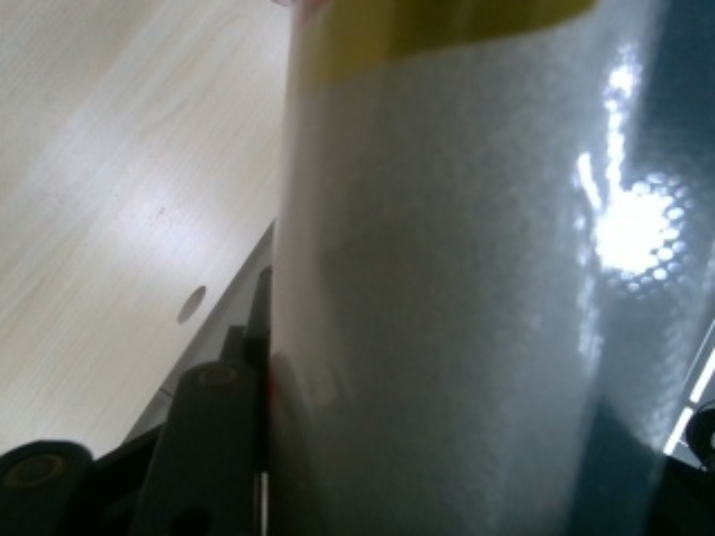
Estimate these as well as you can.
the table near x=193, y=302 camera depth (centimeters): 53.3
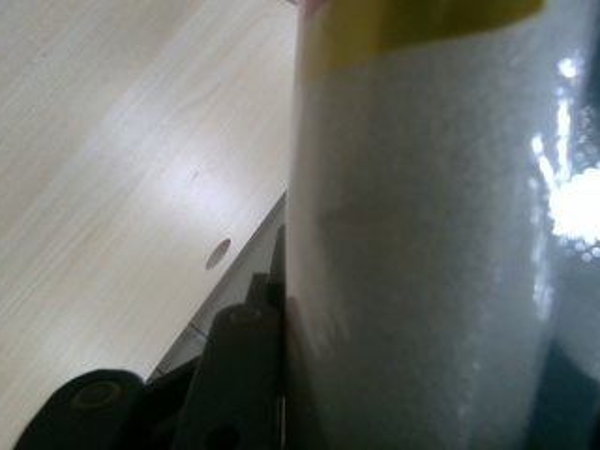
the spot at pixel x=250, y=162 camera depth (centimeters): 47.7
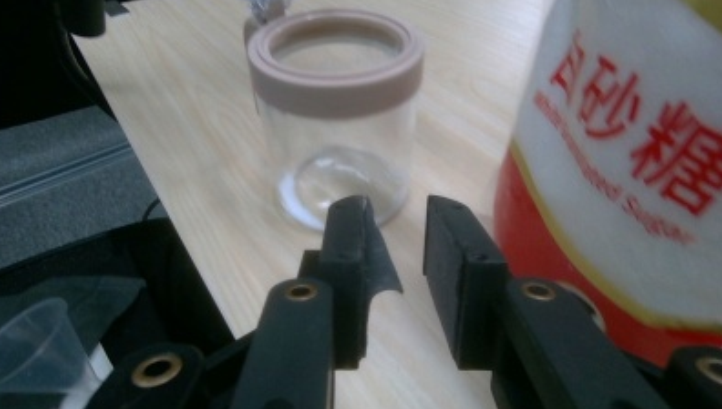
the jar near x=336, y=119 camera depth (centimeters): 16.1
